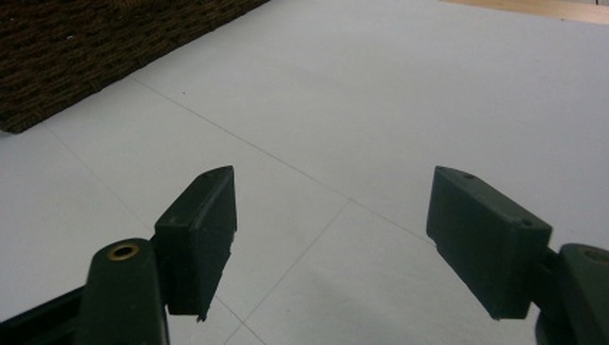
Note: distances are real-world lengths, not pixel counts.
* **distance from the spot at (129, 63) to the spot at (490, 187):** 36.0 centimeters
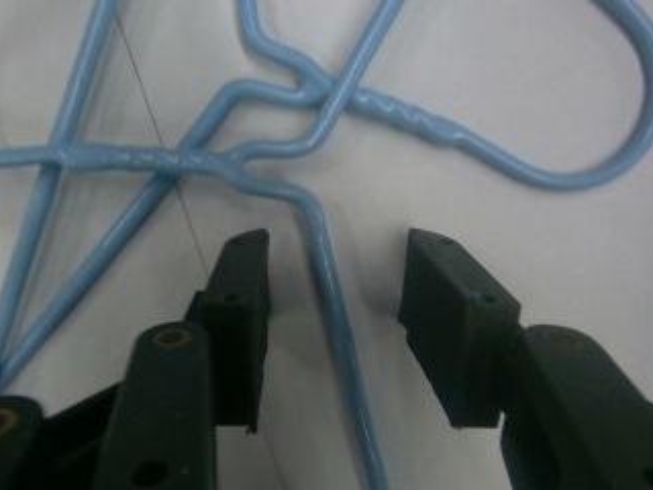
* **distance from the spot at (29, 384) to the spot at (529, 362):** 11.5 centimeters
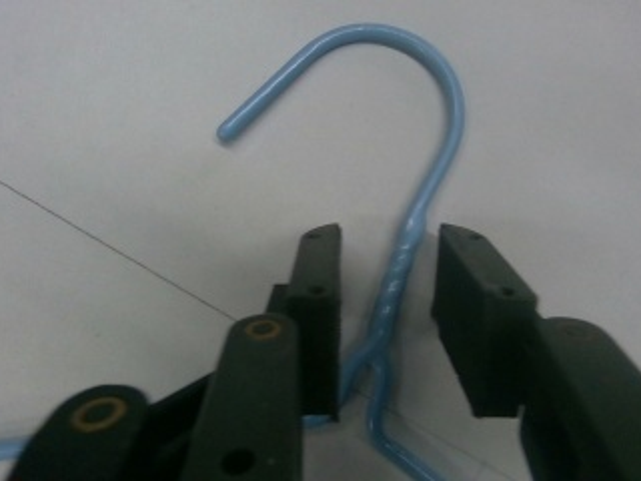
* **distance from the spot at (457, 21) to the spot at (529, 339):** 8.8 centimeters
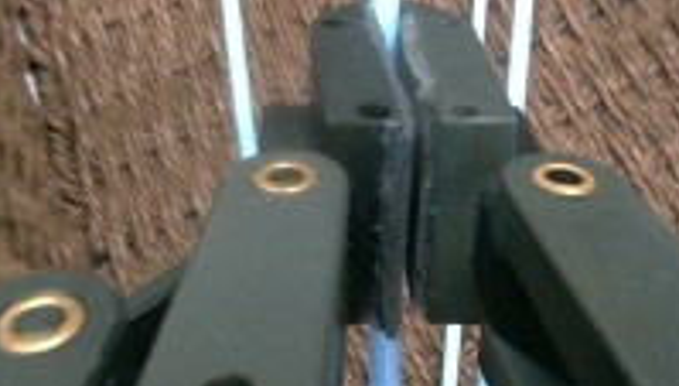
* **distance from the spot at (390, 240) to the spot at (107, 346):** 4.1 centimeters
